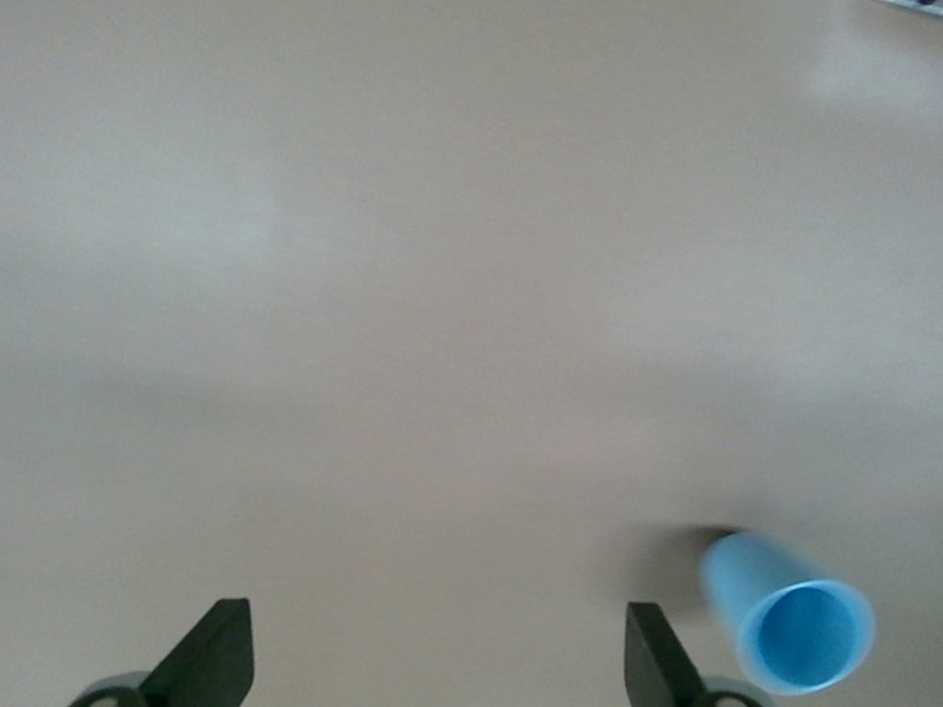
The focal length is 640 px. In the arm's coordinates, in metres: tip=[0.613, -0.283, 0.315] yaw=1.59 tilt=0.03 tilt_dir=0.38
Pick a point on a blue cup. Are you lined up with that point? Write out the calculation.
Blue cup: pixel (798, 625)
Spot straight below the gripper: (460, 433)
Error right in the picture: about 0.223 m
Error up in the picture: about -0.122 m
Picture right, in the arm's axes = (cos(yaw), sin(yaw)) = (cos(1.59), sin(1.59)) = (-0.019, 1.000)
Picture up, in the arm's axes = (-sin(yaw), cos(yaw)) = (-1.000, -0.019)
Move = error right * picture right + error up * picture up = 0.223 * (-0.019, 1.000) + (-0.122) * (-1.000, -0.019) = (0.118, 0.225) m
Goal = tip + move = (0.613, -0.283) + (0.118, 0.225) = (0.731, -0.058) m
Distance to move = sqrt(0.118^2 + 0.225^2) = 0.254 m
Lined up (within 0.02 m)? 0.254 >= 0.02, so no
